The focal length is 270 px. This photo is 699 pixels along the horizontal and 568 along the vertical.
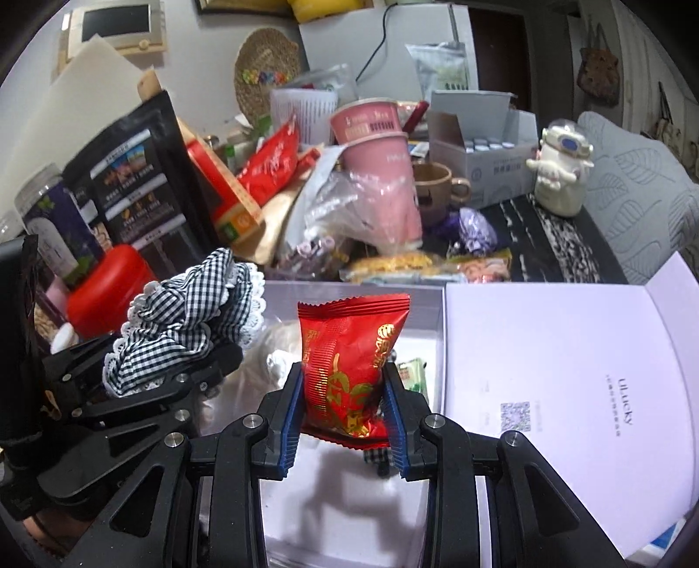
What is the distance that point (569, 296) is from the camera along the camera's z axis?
0.160 meters

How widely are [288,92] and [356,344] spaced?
401 mm

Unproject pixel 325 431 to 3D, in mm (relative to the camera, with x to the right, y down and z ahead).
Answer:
(-8, 58, 106)

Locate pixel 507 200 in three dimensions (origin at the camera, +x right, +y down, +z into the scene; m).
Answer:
(0.289, -0.172, 0.389)

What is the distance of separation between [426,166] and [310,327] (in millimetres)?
344

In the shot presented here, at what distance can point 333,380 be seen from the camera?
0.096 meters

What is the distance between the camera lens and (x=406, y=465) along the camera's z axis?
6.5 centimetres

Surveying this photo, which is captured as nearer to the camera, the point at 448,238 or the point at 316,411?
the point at 316,411

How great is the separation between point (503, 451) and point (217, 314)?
0.149 m

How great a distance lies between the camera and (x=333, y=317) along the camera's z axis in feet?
0.375

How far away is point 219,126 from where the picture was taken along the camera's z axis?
18.99 inches

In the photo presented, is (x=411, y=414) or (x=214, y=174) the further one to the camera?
(x=214, y=174)

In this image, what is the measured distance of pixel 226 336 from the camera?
0.494ft

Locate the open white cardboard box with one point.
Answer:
(350, 291)

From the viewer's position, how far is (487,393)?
0.451 feet

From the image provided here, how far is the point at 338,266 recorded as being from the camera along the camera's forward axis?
0.866 ft

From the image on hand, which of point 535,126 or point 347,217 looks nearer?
point 347,217

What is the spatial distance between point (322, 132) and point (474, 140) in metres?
0.260
